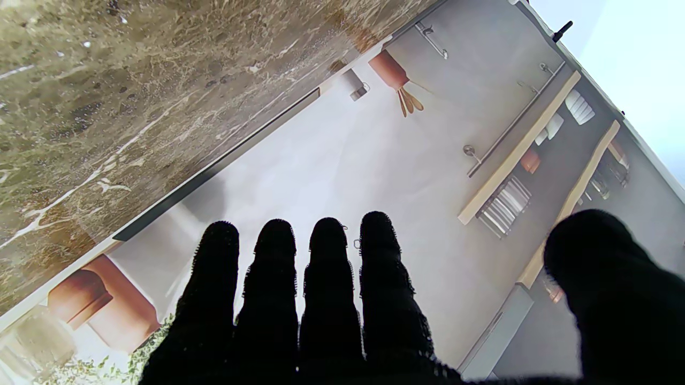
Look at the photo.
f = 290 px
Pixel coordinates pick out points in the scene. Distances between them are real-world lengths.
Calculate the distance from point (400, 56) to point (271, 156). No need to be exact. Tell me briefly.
Approximately 430 mm.

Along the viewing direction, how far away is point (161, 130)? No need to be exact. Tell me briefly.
292 mm or so.

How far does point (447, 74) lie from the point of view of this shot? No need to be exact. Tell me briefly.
Depth: 771 mm.

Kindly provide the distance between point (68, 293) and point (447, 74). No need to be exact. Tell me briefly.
Estimated: 921 mm.

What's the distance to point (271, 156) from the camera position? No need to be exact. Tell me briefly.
Depth: 607 mm.

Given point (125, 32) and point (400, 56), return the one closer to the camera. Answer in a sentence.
I'd say point (125, 32).

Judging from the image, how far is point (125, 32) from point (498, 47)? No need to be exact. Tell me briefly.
approx 953 mm

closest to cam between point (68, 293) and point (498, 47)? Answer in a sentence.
The closer one is point (68, 293).

